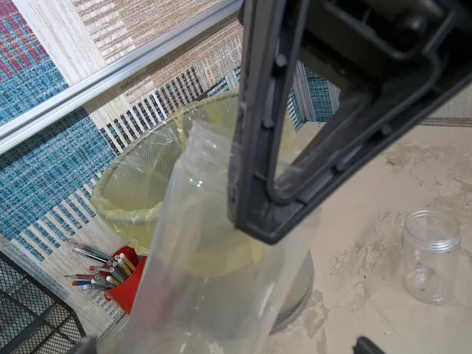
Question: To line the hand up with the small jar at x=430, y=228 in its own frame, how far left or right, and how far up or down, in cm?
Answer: 25.1 centimetres right, then 11.2 centimetres down

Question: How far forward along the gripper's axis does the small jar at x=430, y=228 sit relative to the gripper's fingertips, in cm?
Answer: 20.3 centimetres

